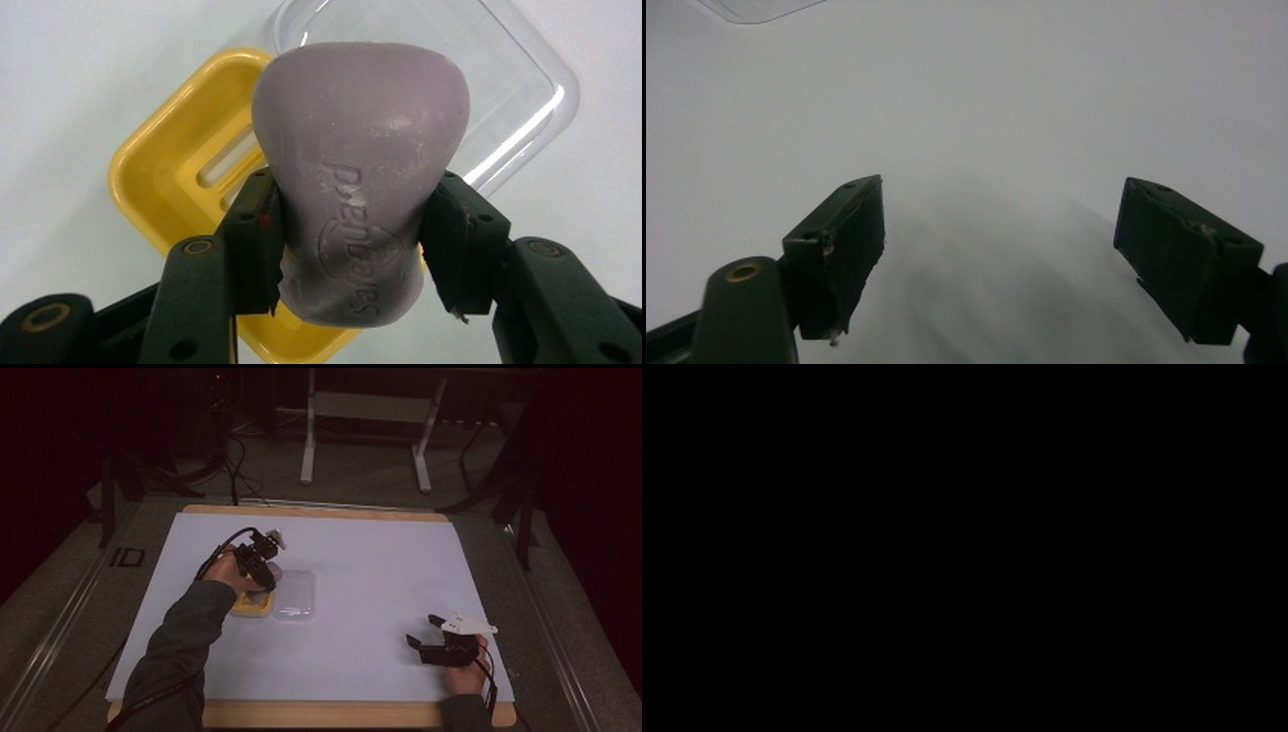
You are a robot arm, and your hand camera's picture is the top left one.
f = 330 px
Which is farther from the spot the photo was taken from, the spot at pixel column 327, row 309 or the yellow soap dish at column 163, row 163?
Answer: the yellow soap dish at column 163, row 163
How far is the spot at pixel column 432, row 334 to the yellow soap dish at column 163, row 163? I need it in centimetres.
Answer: 16.8 centimetres
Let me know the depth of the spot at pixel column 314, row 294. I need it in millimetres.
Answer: 88 millimetres
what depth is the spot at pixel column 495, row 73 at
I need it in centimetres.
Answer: 16.6 centimetres
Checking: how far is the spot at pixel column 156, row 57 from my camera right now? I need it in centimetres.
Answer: 16.9 centimetres
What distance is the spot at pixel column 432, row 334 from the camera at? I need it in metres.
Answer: 0.181 metres
